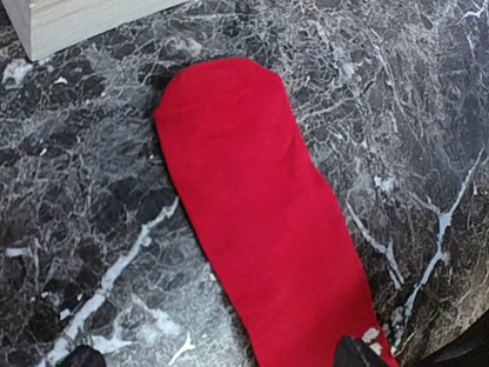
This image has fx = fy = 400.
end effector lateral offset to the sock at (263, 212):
Right by 2.4 centimetres.
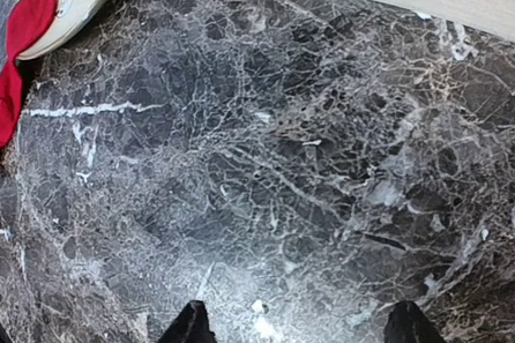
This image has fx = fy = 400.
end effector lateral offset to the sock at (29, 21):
Left by 25.0 centimetres.
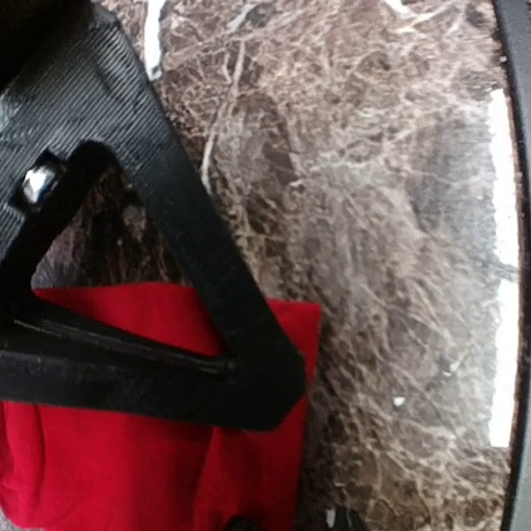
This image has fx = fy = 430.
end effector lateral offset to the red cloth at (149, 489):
Left by 3.8 centimetres.
